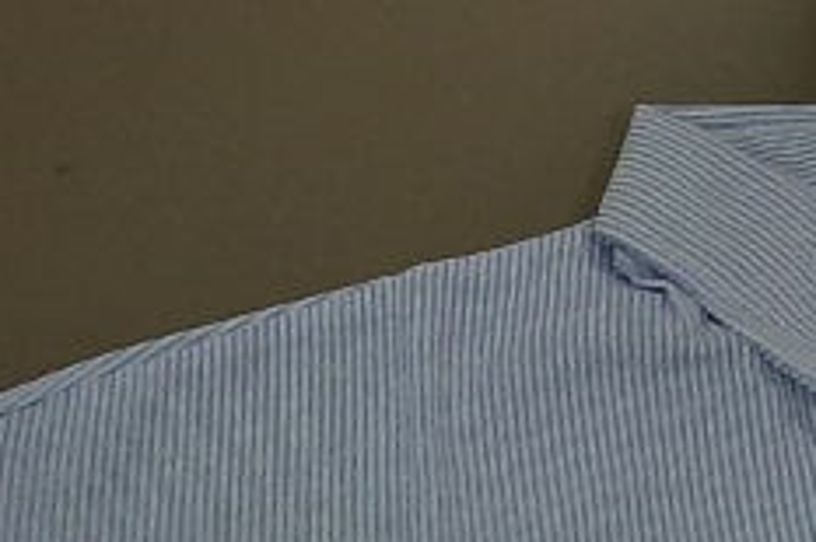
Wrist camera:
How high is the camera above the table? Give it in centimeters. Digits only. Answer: 33.5
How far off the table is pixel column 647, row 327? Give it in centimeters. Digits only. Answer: 0.0
